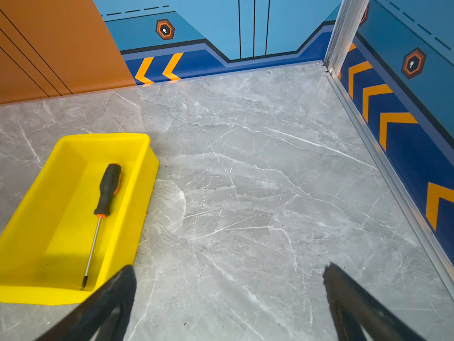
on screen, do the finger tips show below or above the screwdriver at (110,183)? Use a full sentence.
In the image, the finger tips are below the screwdriver at (110,183).
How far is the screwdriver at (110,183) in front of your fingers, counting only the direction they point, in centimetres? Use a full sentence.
Along the tool axis, the screwdriver at (110,183) sits beyond the tool tip by 24.0 centimetres.
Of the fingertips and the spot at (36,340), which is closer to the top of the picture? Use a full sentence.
The fingertips are closer to the top edge than the spot at (36,340).
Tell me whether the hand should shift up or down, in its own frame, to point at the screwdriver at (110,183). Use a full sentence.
In the gripper frame, the vertical direction toward the screwdriver at (110,183) is down.
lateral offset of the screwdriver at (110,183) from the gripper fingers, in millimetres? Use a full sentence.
To be in line with the screwdriver at (110,183), the fingertips should slide 226 millimetres left.
